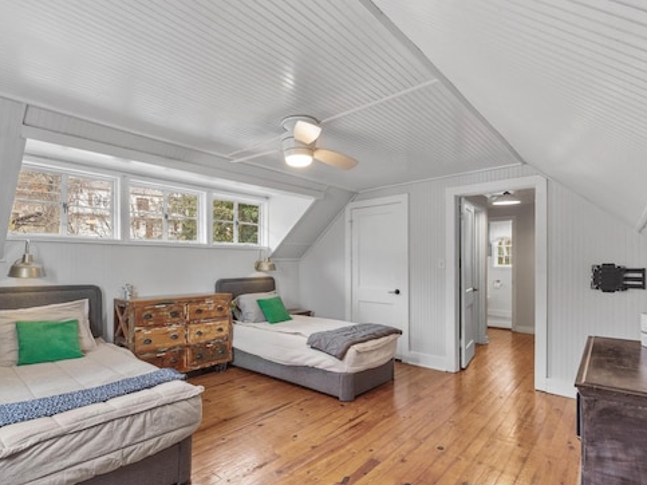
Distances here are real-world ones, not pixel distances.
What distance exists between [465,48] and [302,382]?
10.8 feet

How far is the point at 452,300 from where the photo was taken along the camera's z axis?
15.2 feet

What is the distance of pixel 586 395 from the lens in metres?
1.69

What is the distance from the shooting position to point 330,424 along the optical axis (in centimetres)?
305

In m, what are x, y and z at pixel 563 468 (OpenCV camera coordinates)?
(1.53, 1.47, 2.57)

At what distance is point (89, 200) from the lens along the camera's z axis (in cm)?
367

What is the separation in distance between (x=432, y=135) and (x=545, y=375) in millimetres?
2695

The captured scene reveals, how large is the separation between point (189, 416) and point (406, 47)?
7.63 ft

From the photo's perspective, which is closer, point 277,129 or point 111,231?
point 277,129

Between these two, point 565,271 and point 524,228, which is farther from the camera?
point 524,228

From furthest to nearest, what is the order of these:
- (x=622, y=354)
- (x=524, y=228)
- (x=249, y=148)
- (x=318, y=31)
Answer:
(x=524, y=228), (x=249, y=148), (x=622, y=354), (x=318, y=31)

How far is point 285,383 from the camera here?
400 cm

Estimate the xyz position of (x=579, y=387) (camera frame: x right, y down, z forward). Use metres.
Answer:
(1.07, 0.62, 1.70)

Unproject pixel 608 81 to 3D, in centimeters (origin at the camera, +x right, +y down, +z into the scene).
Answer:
(73, -41, 107)

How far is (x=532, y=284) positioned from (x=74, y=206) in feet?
24.6

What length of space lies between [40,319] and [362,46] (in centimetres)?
320

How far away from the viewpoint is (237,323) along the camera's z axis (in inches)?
181

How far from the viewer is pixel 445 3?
1156 mm

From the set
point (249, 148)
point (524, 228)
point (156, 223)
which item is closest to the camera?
point (249, 148)

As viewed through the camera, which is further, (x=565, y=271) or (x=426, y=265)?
(x=426, y=265)

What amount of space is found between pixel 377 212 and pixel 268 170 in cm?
173

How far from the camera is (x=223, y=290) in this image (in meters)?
4.81

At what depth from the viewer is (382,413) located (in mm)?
3325
